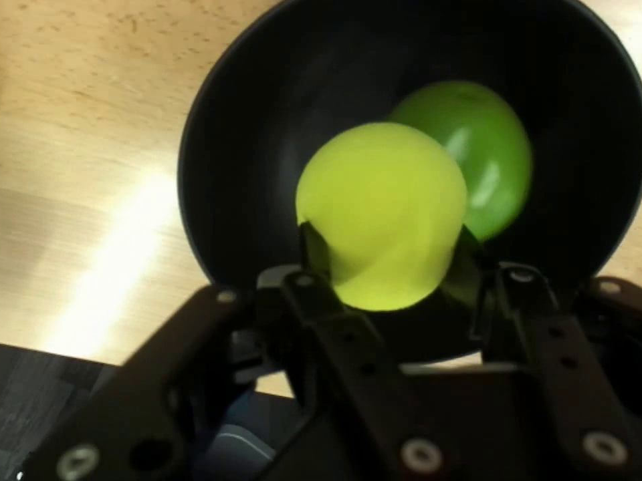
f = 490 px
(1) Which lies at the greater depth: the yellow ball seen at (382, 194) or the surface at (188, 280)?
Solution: the surface at (188, 280)
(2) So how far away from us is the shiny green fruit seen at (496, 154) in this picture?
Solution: 0.183 m
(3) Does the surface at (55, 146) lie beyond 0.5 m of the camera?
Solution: no
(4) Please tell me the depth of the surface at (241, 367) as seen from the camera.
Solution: 0.116 m
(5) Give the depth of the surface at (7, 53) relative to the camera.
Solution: 0.222 m
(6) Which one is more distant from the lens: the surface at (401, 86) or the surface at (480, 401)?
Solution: the surface at (401, 86)
